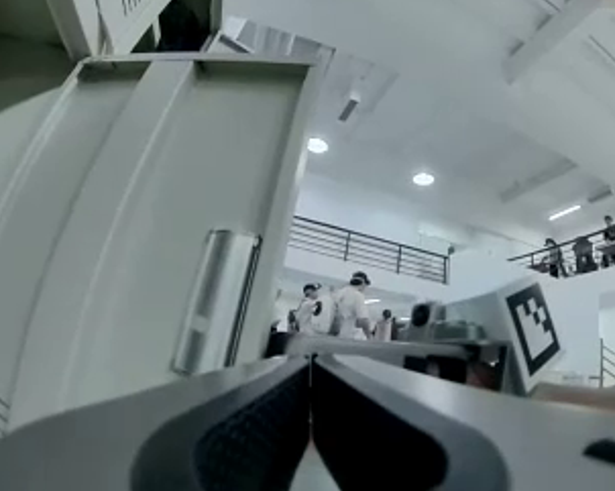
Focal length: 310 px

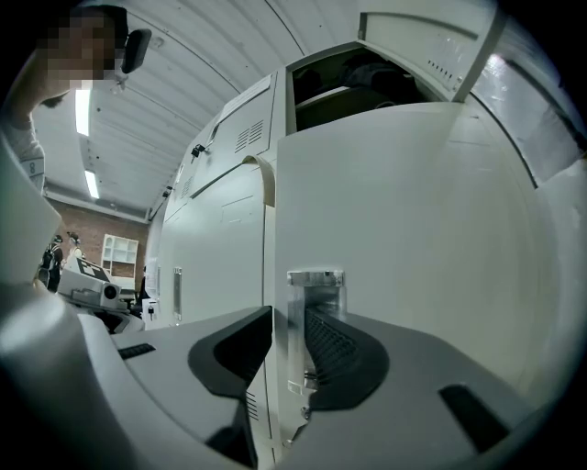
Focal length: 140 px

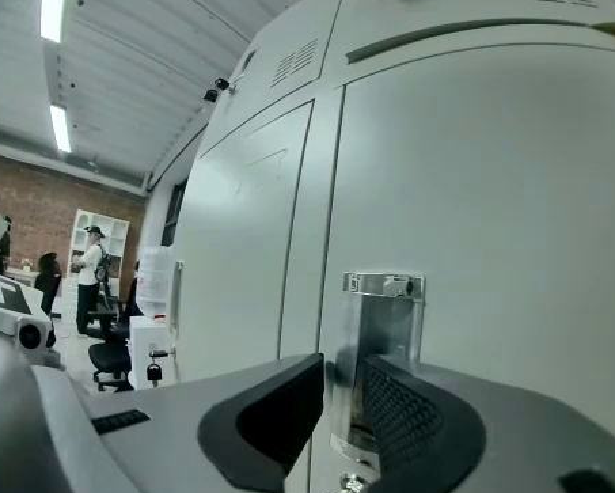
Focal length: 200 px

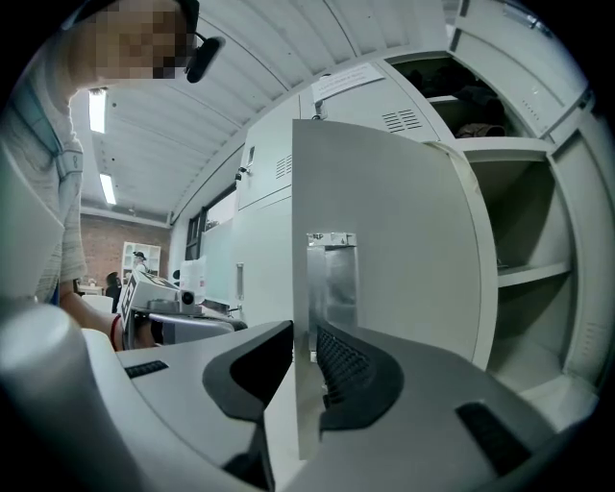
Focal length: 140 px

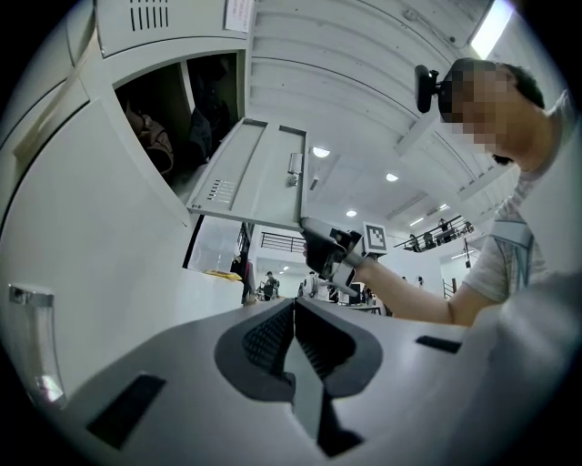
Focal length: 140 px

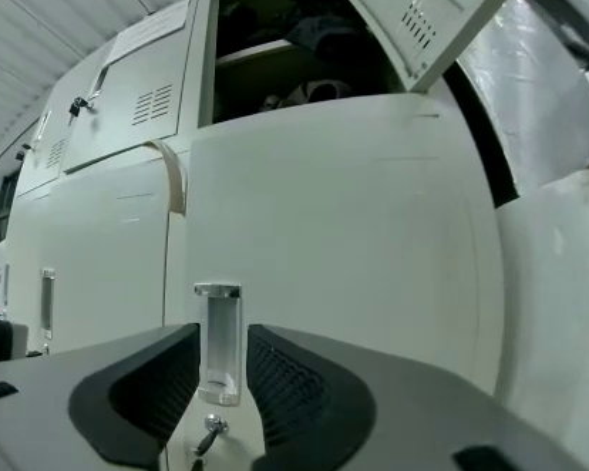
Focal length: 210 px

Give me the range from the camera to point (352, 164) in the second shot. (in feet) The camera is 0.4 feet from point (352, 164) in the second shot.
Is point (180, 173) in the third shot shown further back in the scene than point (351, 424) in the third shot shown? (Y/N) Y
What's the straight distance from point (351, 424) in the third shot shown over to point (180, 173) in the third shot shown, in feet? roughly 12.3 feet
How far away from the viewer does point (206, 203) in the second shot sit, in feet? The camera is 0.8 feet from point (206, 203) in the second shot.
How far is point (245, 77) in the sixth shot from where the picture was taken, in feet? Maybe 1.1 feet.
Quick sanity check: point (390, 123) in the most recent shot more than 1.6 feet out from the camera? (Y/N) N
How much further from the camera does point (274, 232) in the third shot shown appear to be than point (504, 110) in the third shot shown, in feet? That's about 0.3 feet.
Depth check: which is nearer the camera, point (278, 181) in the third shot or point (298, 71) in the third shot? Point (278, 181) in the third shot sits closer.
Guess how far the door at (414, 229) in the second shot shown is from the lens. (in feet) It's roughly 0.3 feet from the lens.
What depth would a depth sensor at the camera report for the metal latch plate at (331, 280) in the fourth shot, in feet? Depth: 0.4 feet.
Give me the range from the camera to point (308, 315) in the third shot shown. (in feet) 0.4 feet.
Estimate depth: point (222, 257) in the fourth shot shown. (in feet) That's 6.8 feet.
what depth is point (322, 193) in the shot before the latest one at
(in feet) 16.5 feet or so.
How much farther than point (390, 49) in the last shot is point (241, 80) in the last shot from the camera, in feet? 0.4 feet, approximately.
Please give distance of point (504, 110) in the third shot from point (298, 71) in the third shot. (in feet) That's roughly 0.7 feet.
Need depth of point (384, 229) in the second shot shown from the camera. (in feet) Maybe 0.3 feet.
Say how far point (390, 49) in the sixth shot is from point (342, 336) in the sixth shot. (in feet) That's roughly 1.0 feet.
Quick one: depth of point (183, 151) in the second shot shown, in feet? The camera is 5.2 feet from point (183, 151) in the second shot shown.
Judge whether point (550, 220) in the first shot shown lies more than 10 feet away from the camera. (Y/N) Y
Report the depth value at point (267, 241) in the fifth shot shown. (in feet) Somewhere near 18.7 feet.
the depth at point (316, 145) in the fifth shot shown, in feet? Around 4.2 feet.
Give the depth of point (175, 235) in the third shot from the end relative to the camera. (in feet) Close to 10.0 feet.
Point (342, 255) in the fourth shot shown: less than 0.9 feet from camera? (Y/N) Y
